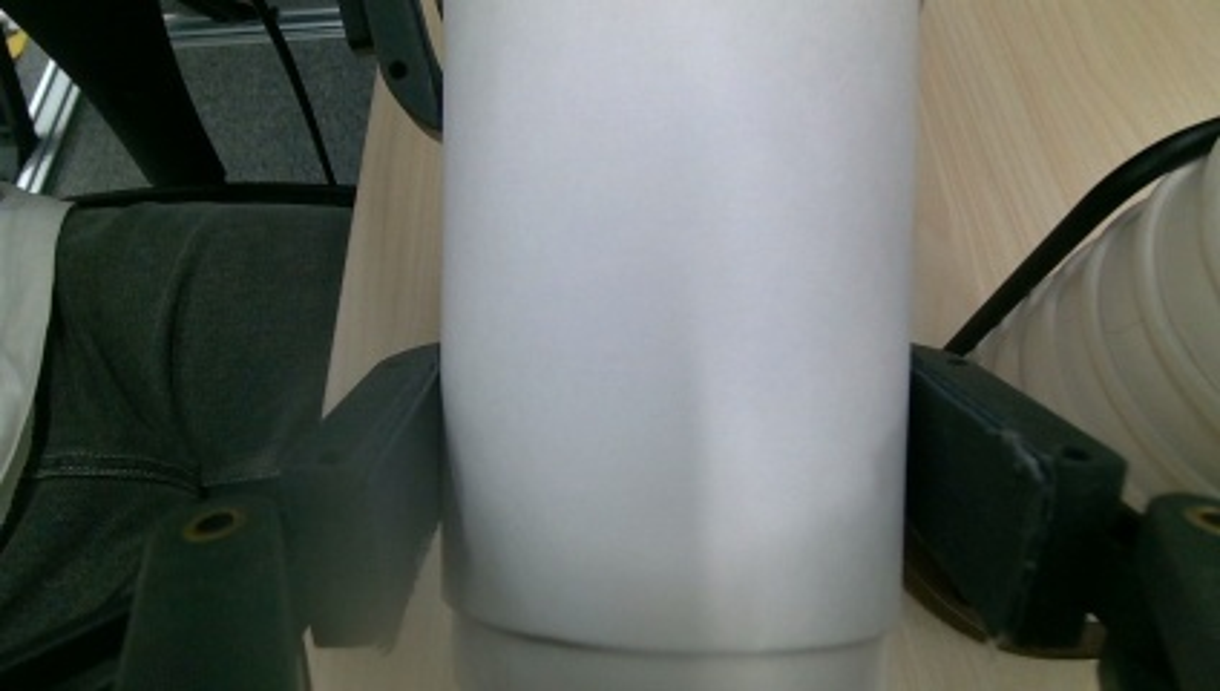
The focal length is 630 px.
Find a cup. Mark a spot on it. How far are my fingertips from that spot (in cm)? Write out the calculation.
Where the fingertips would meet: at (658, 381), depth ≈ 11.2 cm
Cup: at (677, 315), depth ≈ 6.7 cm
Forward = object depth − fingertip depth = 6.7 − 11.2 = -4.5 cm
Right of the fingertips ≈ -0.1 cm
Down from the fingertips ≈ -1.0 cm
Straight-line distance = √(forward² + right² + down²) = √((-4.5)² + (-0.1)² + (-1.0)²) = 4.6 cm
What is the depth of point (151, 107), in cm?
45.7
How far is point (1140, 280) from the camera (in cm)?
11.9
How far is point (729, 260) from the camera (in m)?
0.067
